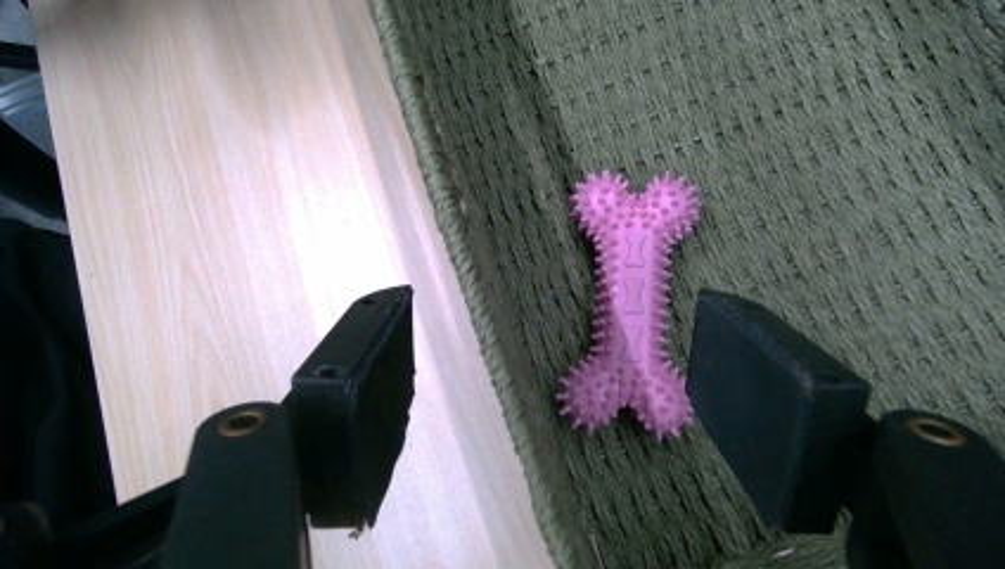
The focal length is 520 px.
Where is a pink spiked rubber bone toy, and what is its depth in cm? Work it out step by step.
Pixel: (634, 307)
Opposite edges: (625, 409), (634, 194)
Apparent size = √((634 − 625)² + (409 − 194)²) = 215 px
True size ≈ 9.4 cm
Distance = focal length × true size / apparent size = 520 × 9.4 / 215 = 22.7 cm
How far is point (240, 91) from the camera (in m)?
0.316
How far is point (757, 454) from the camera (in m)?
0.079
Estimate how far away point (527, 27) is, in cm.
28.8
